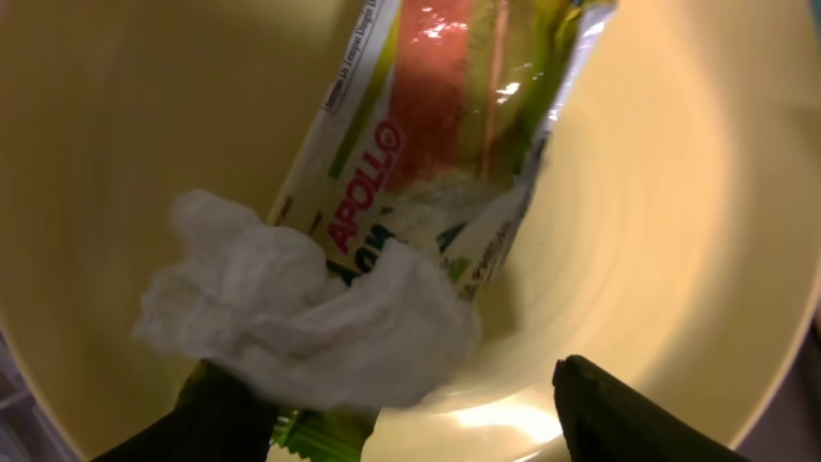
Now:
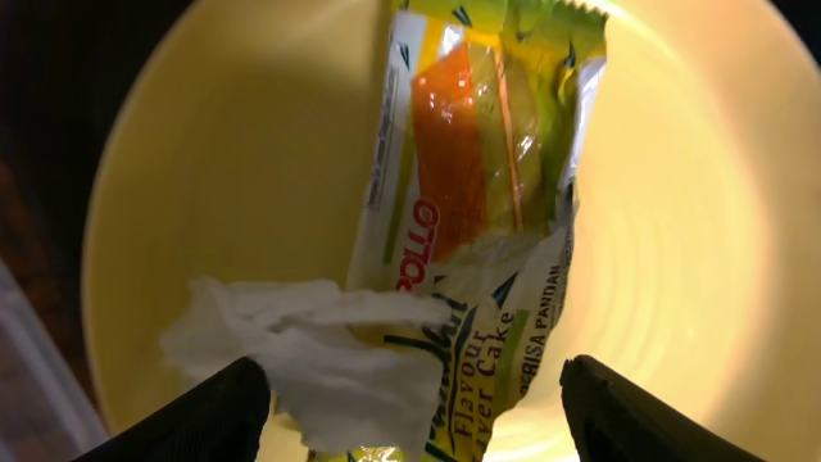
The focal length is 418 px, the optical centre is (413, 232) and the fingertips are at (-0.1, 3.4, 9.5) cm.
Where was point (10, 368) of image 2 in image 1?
out of view
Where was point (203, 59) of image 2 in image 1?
out of view
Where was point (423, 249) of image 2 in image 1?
[377, 175]
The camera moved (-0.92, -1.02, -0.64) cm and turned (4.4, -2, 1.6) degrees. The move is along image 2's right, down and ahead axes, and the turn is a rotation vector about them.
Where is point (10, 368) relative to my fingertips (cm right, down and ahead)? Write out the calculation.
Same point in image 1: out of view, so can't triangulate
Estimated depth ≈ 10.6 cm
Right of the camera = (x - centre x) * depth / focal length = (10 - 413) * 10.6 / 418 = -10.2 cm
Down from the camera = (y - centre y) * depth / focal length = (368 - 232) * 10.6 / 418 = 3.4 cm
From the fingertips = (right, down, depth) - fingertips = (-10.2, 3.4, 10.6) - (-0.1, 3.4, 9.5) = (-10.1, 0.0, 1.1) cm
Would the fingertips close on that exact spot? no
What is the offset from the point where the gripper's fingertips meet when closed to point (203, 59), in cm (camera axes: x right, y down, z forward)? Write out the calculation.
Same point in image 1: out of view, so can't triangulate
Estimated depth ≈ 9.4 cm
Right of the camera = (x - centre x) * depth / focal length = (203 - 413) * 9.4 / 418 = -4.7 cm
Down from the camera = (y - centre y) * depth / focal length = (59 - 232) * 9.4 / 418 = -3.9 cm
From the fingertips = (right, down, depth) - fingertips = (-4.7, -3.9, 9.4) - (-0.1, 3.4, 9.5) = (-4.6, -7.3, -0.1) cm
Would the fingertips close on that exact spot? no
